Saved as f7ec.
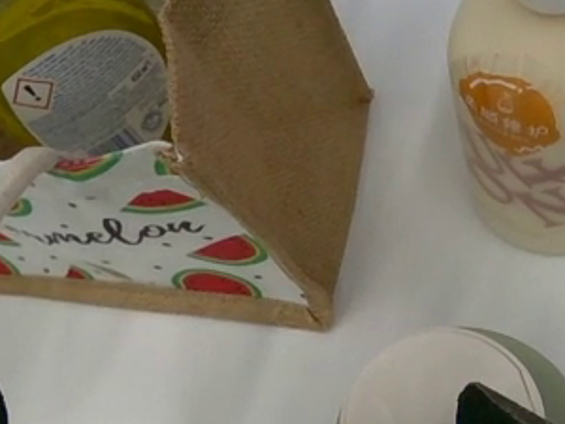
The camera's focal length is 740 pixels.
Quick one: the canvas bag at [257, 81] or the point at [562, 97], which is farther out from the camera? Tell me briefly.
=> Probably the canvas bag at [257, 81].
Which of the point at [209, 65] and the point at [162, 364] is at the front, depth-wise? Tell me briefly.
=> The nearer one is the point at [209, 65].
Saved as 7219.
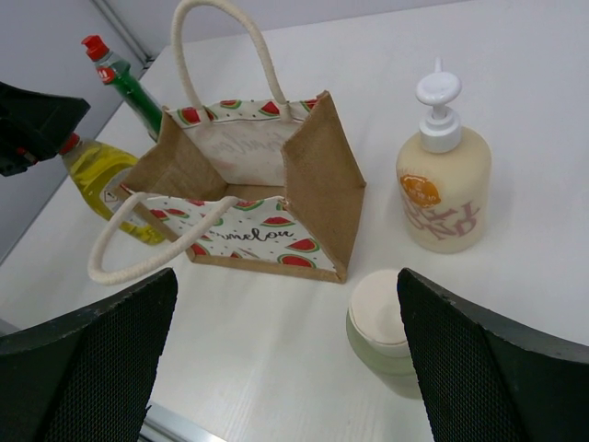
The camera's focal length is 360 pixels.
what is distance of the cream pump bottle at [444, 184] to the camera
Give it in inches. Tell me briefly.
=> Looks like 11 inches.
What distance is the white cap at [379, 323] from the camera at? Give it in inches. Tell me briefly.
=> It's roughly 8 inches from the lens.
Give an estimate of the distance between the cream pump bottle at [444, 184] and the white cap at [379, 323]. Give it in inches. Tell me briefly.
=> About 5 inches apart.
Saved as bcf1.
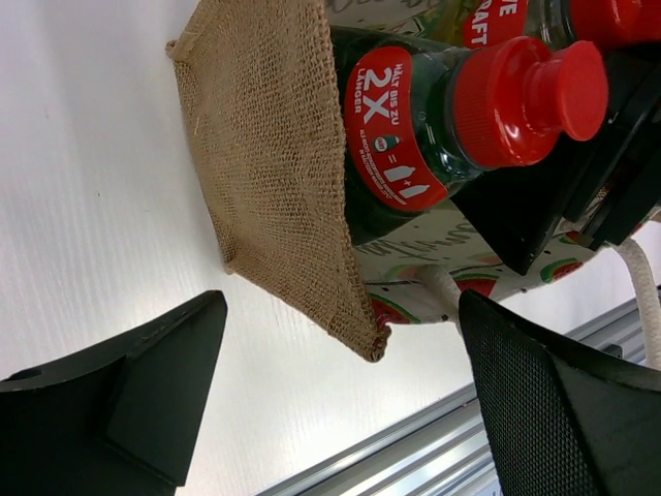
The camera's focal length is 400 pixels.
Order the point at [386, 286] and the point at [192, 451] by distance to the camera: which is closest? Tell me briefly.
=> It's the point at [192, 451].
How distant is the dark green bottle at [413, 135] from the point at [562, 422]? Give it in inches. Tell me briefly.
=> Close to 3 inches.
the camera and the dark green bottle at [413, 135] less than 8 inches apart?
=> yes
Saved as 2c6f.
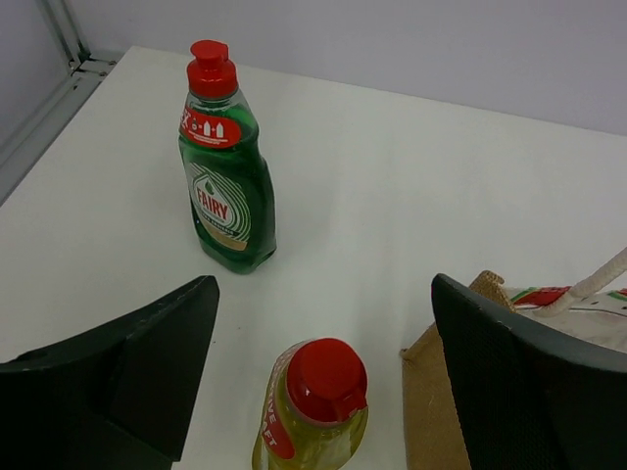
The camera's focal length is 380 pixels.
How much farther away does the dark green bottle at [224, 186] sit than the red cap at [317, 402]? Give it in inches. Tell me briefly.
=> About 6 inches further away.
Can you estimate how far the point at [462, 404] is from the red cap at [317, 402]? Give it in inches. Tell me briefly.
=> Approximately 2 inches.
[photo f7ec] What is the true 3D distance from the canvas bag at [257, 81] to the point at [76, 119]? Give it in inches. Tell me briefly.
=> Roughly 4 inches.
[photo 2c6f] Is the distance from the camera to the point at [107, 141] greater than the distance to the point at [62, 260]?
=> yes
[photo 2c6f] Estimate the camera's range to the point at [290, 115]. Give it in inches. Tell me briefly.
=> Around 20 inches.
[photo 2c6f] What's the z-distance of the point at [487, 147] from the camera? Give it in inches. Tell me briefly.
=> The depth is 21 inches.
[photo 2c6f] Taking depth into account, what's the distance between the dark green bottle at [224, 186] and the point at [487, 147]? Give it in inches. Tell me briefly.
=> 16 inches
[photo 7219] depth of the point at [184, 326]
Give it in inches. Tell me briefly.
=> It's 18 inches away.
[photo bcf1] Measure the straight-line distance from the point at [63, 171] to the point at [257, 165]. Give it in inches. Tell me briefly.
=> It's about 5 inches.
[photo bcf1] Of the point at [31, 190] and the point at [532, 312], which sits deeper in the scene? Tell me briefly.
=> I think the point at [532, 312].
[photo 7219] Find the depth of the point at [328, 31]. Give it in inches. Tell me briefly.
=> The depth is 27 inches.
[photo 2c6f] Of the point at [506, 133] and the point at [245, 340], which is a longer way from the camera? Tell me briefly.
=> The point at [506, 133], it's more distant.
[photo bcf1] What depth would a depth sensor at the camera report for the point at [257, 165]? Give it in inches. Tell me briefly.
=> Maybe 6 inches.
